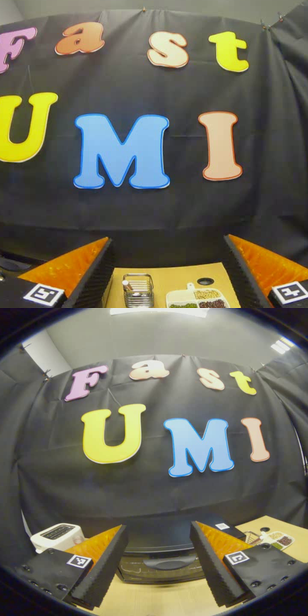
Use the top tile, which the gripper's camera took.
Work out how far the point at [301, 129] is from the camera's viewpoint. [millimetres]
~753 mm.

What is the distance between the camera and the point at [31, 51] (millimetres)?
~809 mm.

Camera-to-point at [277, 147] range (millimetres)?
~767 mm.

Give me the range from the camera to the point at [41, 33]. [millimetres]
~839 mm.

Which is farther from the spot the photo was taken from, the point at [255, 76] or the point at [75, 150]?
The point at [255, 76].

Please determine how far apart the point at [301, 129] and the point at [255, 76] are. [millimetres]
~351 mm.

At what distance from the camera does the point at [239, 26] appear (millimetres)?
~948 mm.

